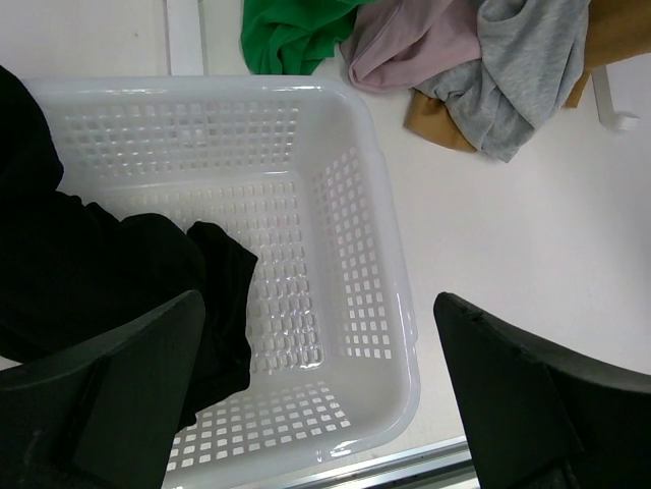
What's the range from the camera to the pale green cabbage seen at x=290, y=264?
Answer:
Not in view
